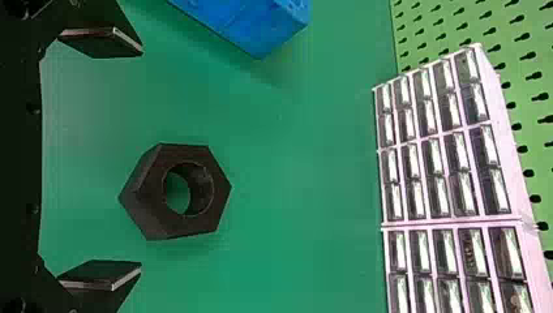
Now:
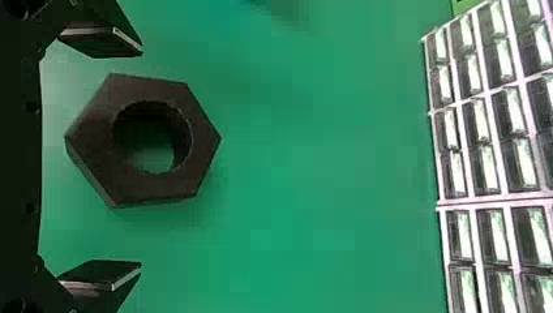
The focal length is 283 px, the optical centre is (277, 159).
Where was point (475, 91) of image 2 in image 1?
[410, 138]
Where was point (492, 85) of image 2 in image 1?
[422, 134]
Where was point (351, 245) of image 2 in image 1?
[316, 261]
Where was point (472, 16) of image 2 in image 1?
[409, 78]
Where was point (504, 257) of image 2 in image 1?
[426, 267]
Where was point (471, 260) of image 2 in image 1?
[405, 269]
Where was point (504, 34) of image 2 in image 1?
[430, 97]
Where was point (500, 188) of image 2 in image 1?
[425, 214]
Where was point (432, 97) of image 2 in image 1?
[379, 138]
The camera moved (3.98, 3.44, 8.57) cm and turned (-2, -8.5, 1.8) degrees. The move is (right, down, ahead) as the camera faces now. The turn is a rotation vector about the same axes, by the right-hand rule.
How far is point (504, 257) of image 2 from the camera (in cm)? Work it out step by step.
Match in image 1: (426, 267)
Lens distortion: small
With the camera's turn undone = (426, 267) rotated by (2, 8.5, -1.8) degrees = (486, 260)
Parallax in x = 486 - 504 = -18 px
Pixels from centre = 486 - 277 = 209 px
Depth = (focal length × move right - pixels from centre × move ahead) / parallax = (283 × 3.98 - 209 × 8.57) / (-18) = (1126.34 - 1791.13) / (-18) = -664.79 / (-18) = 36.9 cm
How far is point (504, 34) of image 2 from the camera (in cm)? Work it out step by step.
Match in image 1: (430, 97)
Lens distortion: small
With the camera's turn undone = (430, 97) rotated by (2, 8.5, -1.8) degrees = (489, 74)
Parallax in y = 74 - 34 = 40 px
Pixels from centre = 74 - 159 = -85 px
Depth = (focal length × move down - pixels from centre × move ahead) / parallax = (283 × 3.44 - (-85) × 8.57) / 40 = (973.52 - (-728.45)) / 40 = 1701.97 / 40 = 42.5 cm
